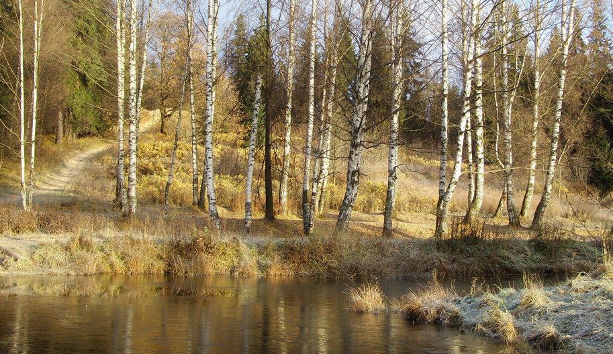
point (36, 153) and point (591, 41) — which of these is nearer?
point (591, 41)

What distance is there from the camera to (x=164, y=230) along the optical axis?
2125cm

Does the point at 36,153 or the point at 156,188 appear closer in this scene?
the point at 156,188

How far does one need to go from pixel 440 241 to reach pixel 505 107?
978 centimetres

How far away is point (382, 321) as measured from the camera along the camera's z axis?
12.8 meters

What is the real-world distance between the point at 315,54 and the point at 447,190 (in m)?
8.42

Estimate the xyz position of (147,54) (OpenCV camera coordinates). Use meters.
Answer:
(-9.26, -7.12, 33.92)

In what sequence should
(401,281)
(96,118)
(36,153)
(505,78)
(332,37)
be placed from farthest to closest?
1. (96,118)
2. (36,153)
3. (505,78)
4. (332,37)
5. (401,281)

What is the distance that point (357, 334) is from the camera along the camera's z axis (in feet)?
37.1

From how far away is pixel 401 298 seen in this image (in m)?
15.7

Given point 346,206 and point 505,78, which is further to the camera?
point 505,78

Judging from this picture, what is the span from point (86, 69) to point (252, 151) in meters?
24.6

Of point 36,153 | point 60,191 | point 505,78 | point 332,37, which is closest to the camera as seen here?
point 332,37

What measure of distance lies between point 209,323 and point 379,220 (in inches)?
802

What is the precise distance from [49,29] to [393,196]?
21976 millimetres

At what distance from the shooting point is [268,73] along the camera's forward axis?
2460cm

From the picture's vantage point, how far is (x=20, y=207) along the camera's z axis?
26049 mm

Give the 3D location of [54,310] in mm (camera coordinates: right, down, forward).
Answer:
(-5521, 2916, 12609)

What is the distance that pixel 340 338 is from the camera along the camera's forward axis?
35.4 ft

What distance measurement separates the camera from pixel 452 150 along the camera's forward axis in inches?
2137

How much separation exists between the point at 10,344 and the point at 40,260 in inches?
389

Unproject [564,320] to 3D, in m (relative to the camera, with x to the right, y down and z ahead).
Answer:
(4.99, 2.79, 11.20)

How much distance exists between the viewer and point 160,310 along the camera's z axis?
1296cm
